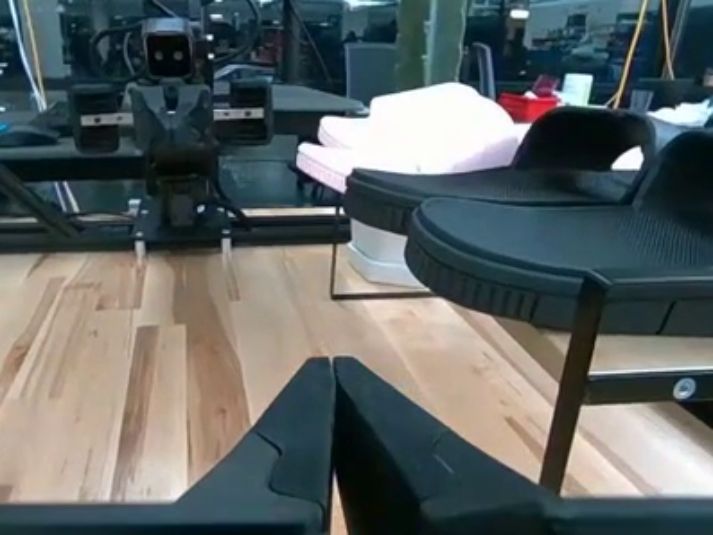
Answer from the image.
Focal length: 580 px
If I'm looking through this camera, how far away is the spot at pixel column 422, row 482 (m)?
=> 0.063 m
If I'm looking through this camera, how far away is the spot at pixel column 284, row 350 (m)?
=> 0.497 m
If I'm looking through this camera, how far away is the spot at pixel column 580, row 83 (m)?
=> 2.719 m
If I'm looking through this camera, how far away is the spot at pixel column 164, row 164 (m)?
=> 0.691 m
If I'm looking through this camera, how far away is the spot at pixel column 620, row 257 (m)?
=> 0.230 m
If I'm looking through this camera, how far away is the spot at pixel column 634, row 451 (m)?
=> 0.407 m
